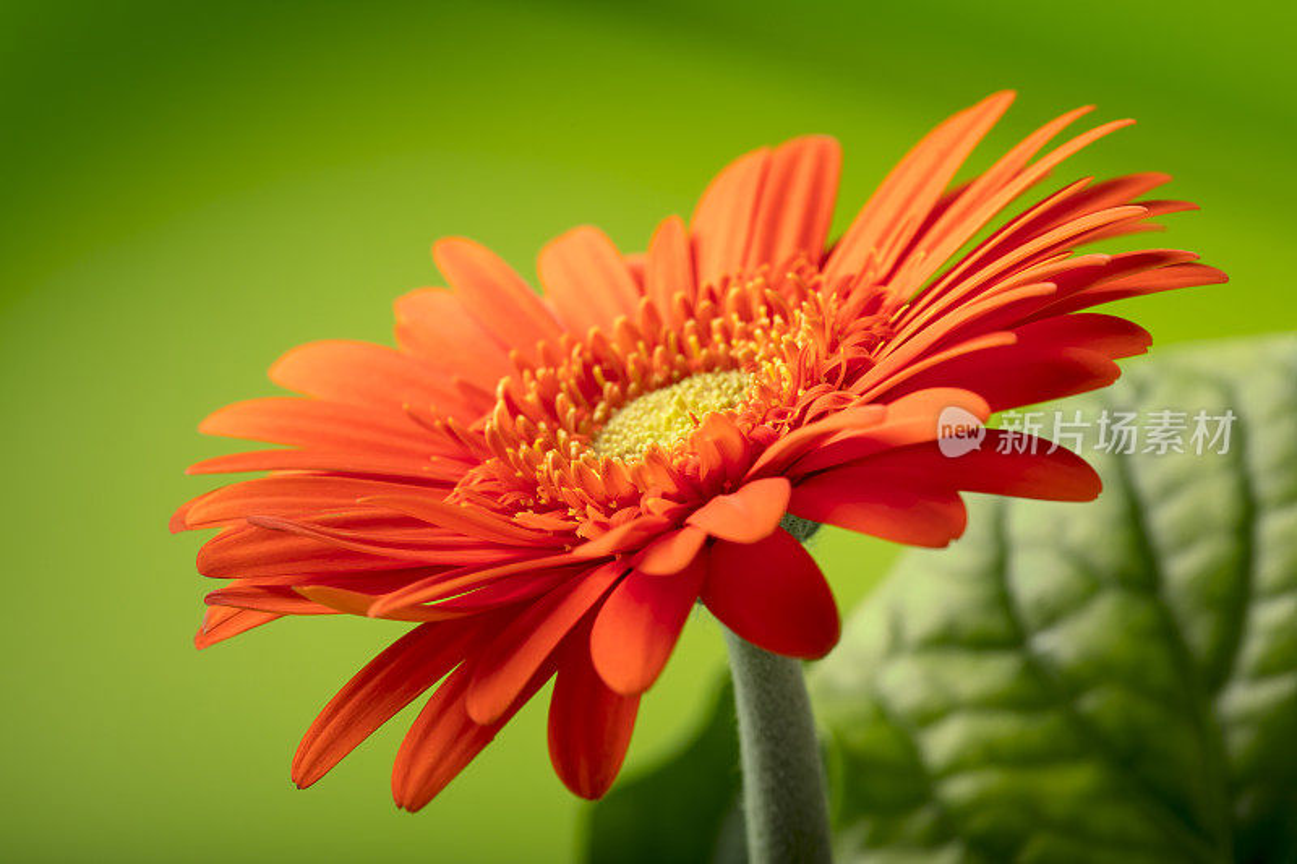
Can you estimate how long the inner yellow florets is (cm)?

about 1.8 centimeters

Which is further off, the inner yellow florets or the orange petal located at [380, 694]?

the inner yellow florets

